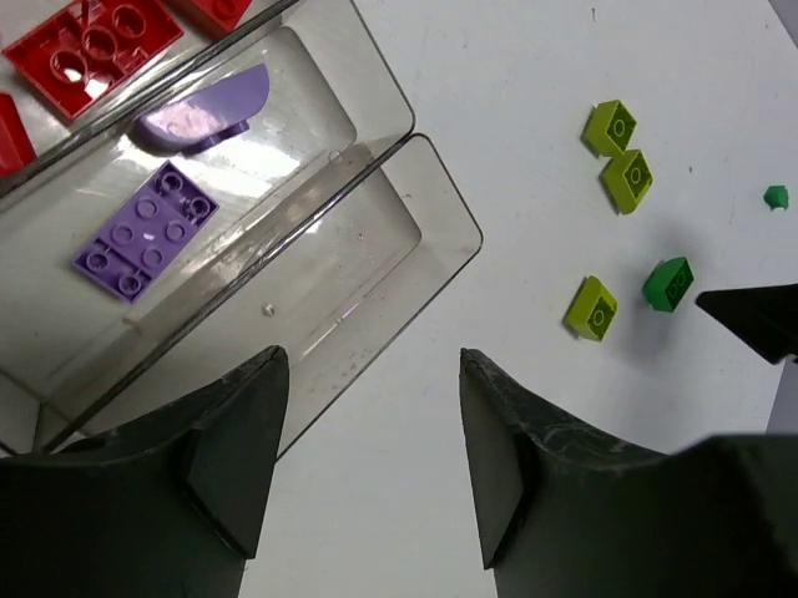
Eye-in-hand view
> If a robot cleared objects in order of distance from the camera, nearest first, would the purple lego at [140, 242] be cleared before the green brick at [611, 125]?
Yes.
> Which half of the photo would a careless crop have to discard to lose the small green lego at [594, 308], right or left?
Right.
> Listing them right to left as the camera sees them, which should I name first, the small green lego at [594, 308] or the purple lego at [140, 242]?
The small green lego.
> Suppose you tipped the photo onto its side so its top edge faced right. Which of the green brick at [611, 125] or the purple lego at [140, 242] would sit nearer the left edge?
The purple lego.
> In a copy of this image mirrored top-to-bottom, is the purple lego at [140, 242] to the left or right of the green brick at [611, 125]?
Left.
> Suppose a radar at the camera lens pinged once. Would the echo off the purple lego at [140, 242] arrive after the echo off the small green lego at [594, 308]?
No.
